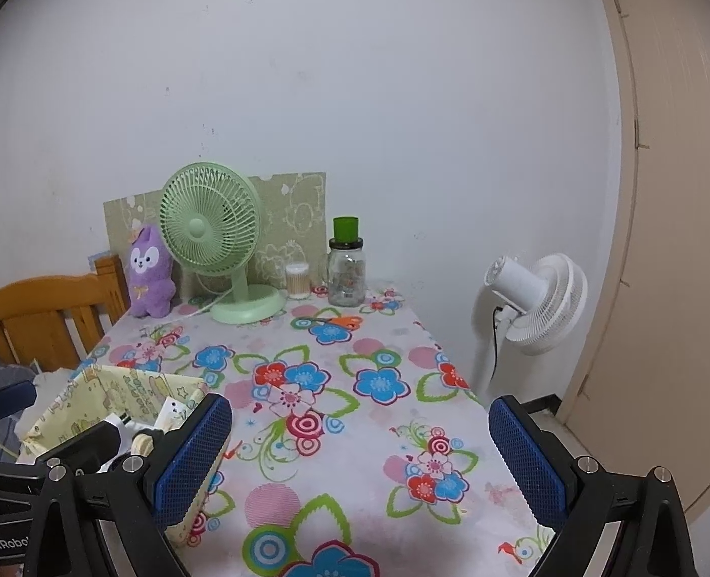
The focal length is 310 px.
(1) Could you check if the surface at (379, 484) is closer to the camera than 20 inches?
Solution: Yes
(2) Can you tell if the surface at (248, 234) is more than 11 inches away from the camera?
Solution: Yes
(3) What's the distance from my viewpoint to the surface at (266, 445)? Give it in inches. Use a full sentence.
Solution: From the lens, the surface at (266, 445) is about 12.8 inches away.
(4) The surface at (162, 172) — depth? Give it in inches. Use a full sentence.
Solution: The distance from the camera to the surface at (162, 172) comes out to 24.3 inches.
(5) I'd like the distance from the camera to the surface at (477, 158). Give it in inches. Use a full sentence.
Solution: From where the picture was taken, the surface at (477, 158) is about 29.0 inches away.
